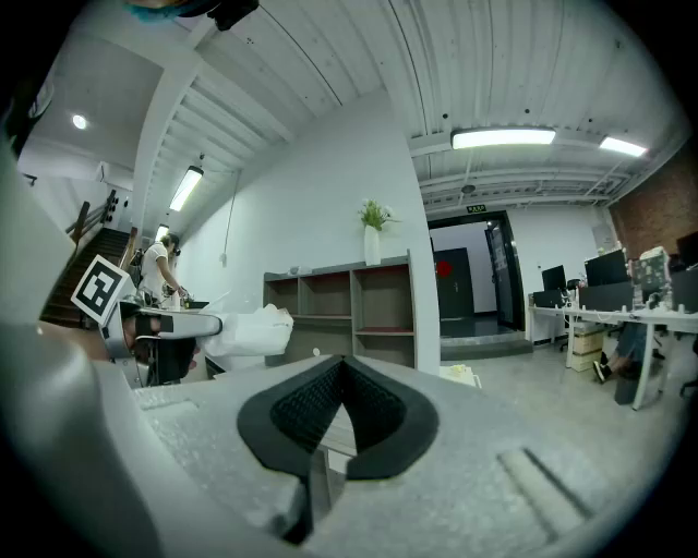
Find the depth of the surface at <413, 311>. Tell me briefly.
Answer: 0.584 m or so.
Give me the range from the camera to the pack at <250, 331>. Answer in a sentence.
Answer: The depth is 0.199 m.
How much more depth does the surface at <444, 245> have than the surface at <248, 149>? Tell me briefly.
Answer: 2.013 m farther.
Which sits in front relative to the camera, the surface at <397, 342> or the surface at <285, 182>? Answer in a sentence.
Answer: The surface at <397, 342> is closer.
the depth at the surface at <408, 199>? Answer in a sentence.
Answer: It's 0.771 m away.
